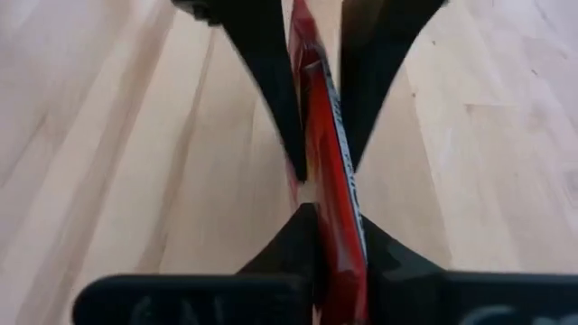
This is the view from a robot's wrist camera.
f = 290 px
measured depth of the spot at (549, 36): 32 cm
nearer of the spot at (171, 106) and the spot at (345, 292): the spot at (345, 292)
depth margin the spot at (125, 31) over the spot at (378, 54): 20 cm
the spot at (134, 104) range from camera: 24 cm
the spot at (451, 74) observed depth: 28 cm
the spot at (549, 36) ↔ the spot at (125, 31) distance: 45 cm
